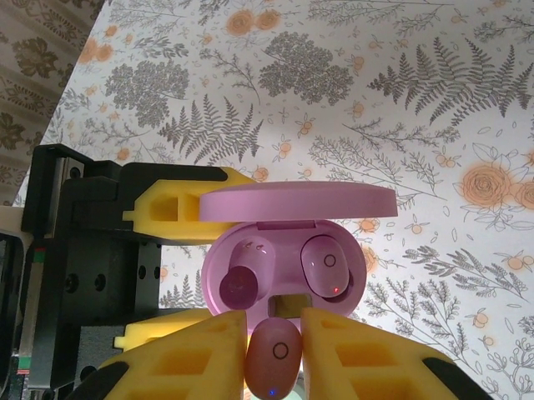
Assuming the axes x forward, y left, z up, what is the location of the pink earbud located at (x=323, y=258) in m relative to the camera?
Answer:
(0.110, -0.018, -0.020)
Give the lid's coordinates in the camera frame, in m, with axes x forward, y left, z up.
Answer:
(0.083, -0.009, 0.000)
